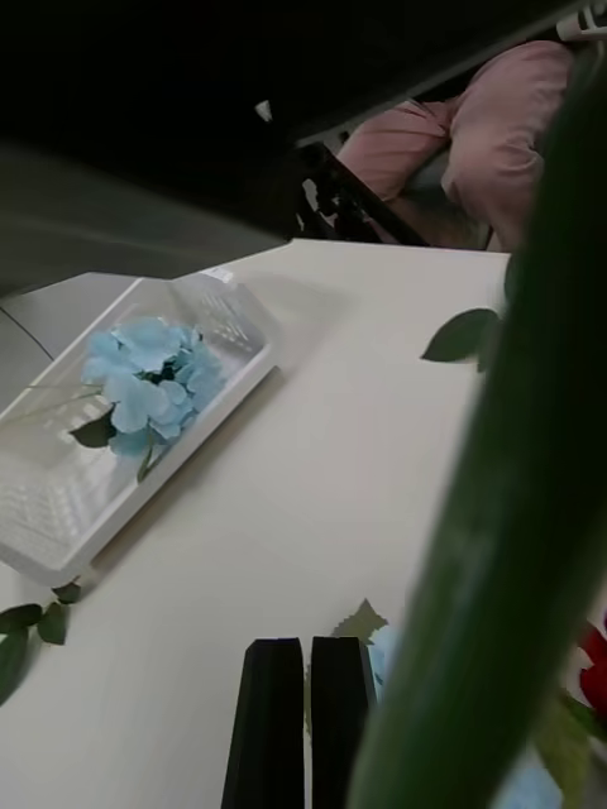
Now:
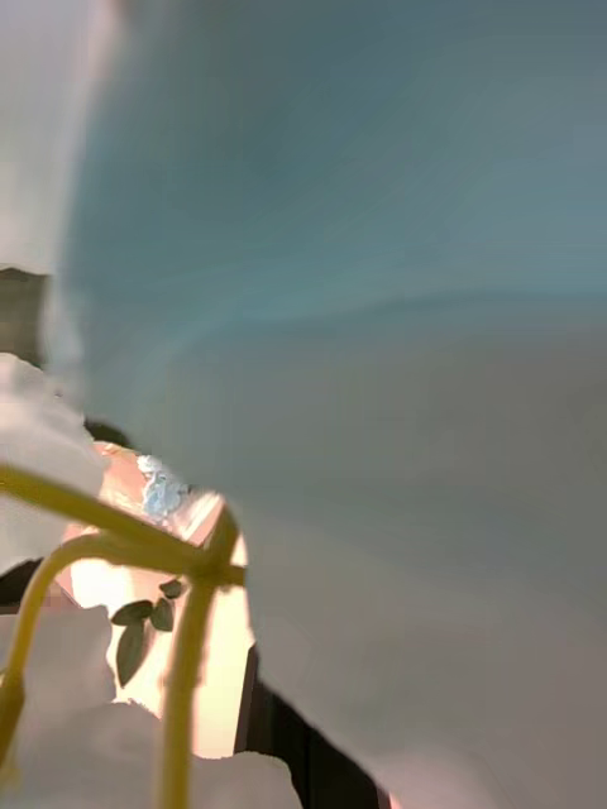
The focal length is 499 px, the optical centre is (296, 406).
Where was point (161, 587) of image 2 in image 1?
[54, 588]
